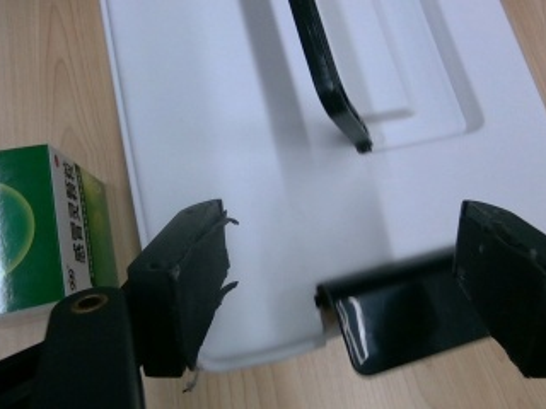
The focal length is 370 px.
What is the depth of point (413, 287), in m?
0.117
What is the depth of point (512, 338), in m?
0.075
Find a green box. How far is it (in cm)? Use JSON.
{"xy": [31, 249], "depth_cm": 18.4}
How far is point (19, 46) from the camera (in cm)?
28.6
